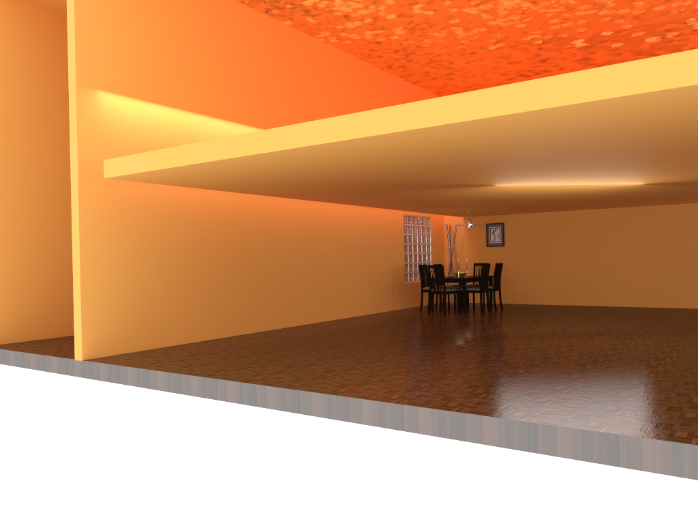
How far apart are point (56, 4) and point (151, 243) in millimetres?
3581

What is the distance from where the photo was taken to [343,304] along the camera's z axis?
370 inches

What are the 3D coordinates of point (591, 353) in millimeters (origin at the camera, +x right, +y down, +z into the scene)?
(2245, 850, 5601)

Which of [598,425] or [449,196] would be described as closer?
[598,425]

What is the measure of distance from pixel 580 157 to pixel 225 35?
4.64 metres

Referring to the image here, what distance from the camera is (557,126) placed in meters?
3.74

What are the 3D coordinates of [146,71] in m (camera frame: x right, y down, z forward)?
(-2.17, -2.04, 6.48)

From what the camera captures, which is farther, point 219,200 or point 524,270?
point 524,270

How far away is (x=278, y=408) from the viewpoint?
14.4ft

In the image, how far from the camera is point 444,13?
8.12 meters

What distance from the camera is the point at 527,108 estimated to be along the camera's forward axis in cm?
333

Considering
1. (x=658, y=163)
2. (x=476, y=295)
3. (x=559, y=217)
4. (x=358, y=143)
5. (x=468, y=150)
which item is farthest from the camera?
(x=476, y=295)

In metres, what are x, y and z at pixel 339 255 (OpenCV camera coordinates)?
(-0.14, -0.10, 9.35)

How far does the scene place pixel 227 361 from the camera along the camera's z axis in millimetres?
5603

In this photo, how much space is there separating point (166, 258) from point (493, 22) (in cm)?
554

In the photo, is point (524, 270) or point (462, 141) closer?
point (462, 141)

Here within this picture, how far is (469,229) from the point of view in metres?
12.1

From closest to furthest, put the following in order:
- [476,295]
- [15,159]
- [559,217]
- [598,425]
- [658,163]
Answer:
[598,425] → [658,163] → [15,159] → [559,217] → [476,295]

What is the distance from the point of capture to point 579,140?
13.9 ft

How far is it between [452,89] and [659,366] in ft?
26.4

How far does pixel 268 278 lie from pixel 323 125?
4139mm

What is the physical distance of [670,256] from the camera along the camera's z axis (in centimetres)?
1004

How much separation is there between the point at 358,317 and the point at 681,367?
17.4 ft
